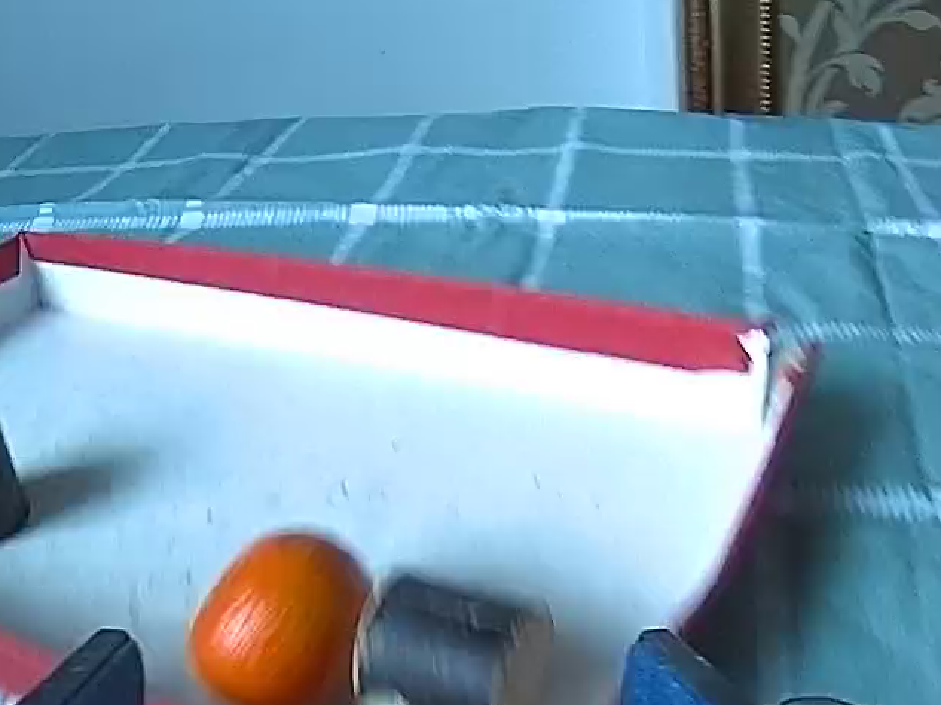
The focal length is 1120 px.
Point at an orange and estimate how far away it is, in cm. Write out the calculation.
Position in the image: (277, 619)
Edge pixels: (202, 601), (353, 641)
Span in the image = √((353 − 202)² + (641 − 601)²) = 156 px
Actual span ≈ 3.6 cm
Distance = focal length × actual span ÷ span in the image = 1120 × 3.6 ÷ 156 = 25.8 cm
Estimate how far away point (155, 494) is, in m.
0.338
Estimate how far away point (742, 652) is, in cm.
25.3
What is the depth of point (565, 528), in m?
0.301
